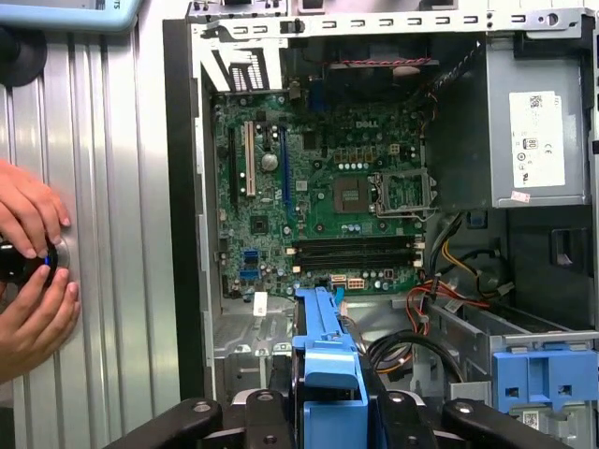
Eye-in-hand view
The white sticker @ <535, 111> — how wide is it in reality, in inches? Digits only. 1.6
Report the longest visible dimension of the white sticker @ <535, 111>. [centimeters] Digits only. 7.8
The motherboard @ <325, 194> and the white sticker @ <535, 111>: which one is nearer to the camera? white sticker
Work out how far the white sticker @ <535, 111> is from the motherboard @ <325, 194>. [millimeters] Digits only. 223
